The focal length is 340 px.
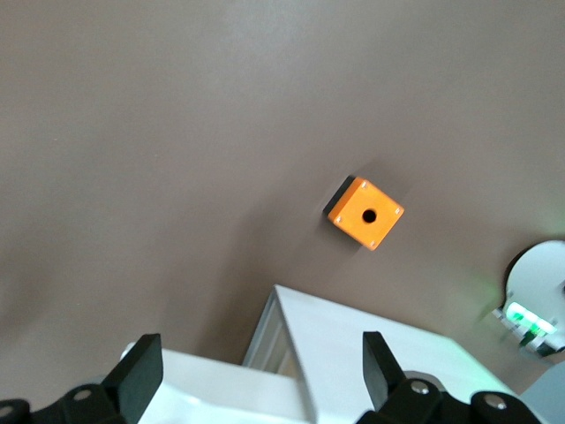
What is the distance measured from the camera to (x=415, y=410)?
0.094m

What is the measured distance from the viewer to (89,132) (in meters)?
0.459

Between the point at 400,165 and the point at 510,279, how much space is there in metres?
0.295

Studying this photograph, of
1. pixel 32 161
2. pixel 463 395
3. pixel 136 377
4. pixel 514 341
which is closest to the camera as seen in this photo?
pixel 136 377

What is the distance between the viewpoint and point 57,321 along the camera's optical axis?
0.513 metres

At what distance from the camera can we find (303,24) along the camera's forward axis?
463 millimetres

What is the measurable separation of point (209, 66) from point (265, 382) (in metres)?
0.393

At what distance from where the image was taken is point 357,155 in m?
0.517

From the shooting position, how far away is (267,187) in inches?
20.07

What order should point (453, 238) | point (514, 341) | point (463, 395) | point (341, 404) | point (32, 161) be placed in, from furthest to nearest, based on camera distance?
point (514, 341) → point (453, 238) → point (32, 161) → point (463, 395) → point (341, 404)

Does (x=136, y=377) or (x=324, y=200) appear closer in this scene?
(x=136, y=377)

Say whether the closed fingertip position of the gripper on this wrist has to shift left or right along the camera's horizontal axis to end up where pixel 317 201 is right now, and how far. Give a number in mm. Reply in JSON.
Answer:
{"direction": "right", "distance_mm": 61}

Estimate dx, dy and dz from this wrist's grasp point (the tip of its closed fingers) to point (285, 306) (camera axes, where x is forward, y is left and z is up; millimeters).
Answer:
(306, -12, -69)

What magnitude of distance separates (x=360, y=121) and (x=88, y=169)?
393 mm

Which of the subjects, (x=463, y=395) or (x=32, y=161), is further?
(x=32, y=161)

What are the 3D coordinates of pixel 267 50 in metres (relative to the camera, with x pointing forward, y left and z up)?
(0.464, 0.024, 0.222)

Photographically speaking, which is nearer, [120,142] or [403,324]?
[120,142]

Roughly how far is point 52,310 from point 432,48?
0.684m

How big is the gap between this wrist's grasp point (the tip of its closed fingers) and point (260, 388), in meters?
0.176

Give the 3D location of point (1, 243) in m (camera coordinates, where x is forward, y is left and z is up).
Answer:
(0.476, 0.398, -0.042)

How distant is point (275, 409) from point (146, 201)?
1.094ft

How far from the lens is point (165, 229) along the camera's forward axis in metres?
0.504

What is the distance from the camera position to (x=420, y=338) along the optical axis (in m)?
0.563

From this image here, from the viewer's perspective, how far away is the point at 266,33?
459 millimetres

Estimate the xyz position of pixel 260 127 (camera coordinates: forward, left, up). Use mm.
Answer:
(488, 34, 123)

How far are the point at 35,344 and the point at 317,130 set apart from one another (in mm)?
535

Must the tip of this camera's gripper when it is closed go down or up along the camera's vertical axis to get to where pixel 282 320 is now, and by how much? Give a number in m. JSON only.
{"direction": "down", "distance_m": 0.079}
